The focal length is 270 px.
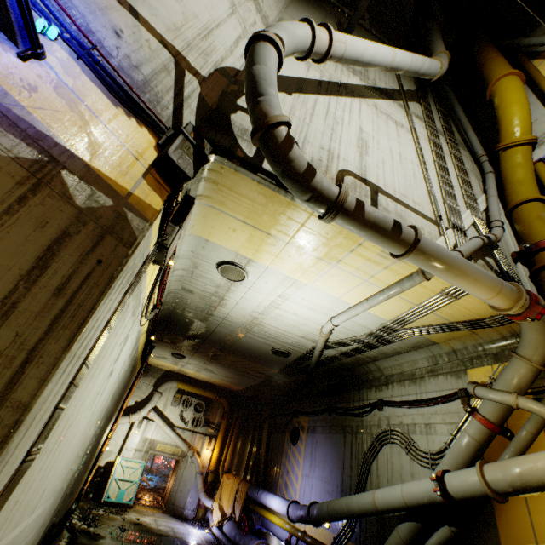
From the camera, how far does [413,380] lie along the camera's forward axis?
8.70m

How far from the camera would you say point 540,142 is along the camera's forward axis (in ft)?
26.4

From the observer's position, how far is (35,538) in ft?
16.4

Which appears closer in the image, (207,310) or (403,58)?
(403,58)

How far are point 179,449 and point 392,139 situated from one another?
19.7 meters

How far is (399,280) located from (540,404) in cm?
336

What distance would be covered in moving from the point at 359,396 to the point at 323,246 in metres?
7.63

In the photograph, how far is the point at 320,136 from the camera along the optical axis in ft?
19.3

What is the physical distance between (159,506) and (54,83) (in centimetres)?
2084

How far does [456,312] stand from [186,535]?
15.1 meters

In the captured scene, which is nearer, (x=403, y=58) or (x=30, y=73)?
(x=30, y=73)

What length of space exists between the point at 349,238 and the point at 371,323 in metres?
3.51

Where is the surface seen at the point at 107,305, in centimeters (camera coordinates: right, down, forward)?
(-180, 36, 297)

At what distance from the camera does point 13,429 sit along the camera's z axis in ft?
6.73

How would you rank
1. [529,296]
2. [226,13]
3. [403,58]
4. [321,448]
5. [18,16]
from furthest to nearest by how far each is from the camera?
[321,448] > [403,58] > [226,13] > [529,296] > [18,16]

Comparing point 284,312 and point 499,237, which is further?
point 284,312

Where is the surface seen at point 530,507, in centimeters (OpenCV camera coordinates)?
(494, 450, 521)

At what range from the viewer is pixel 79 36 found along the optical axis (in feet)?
9.32

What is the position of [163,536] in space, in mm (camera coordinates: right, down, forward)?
(-4644, 11274, 11656)

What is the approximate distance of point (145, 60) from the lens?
363 centimetres

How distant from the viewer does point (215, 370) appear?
16.1 m

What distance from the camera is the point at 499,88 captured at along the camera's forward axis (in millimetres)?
8430

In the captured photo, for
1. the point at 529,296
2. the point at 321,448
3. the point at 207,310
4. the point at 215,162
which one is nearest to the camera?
the point at 215,162
